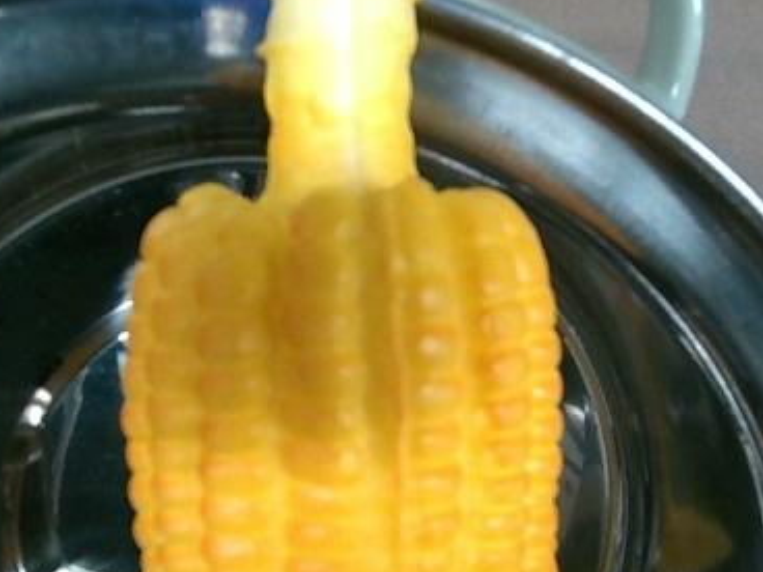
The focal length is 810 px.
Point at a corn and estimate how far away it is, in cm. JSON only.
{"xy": [343, 423], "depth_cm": 9.1}
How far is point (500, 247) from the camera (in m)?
0.095
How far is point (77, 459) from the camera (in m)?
0.216
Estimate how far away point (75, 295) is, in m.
0.198
